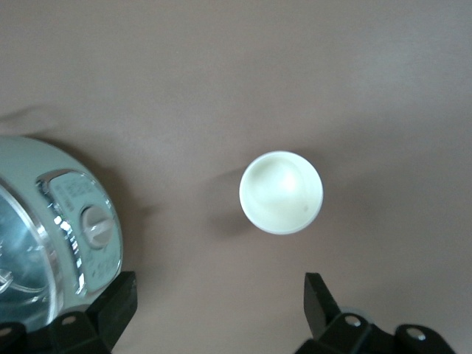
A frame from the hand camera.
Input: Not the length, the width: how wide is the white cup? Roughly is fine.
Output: About 8 cm.
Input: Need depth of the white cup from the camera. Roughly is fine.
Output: The camera is 31 cm from the white cup.
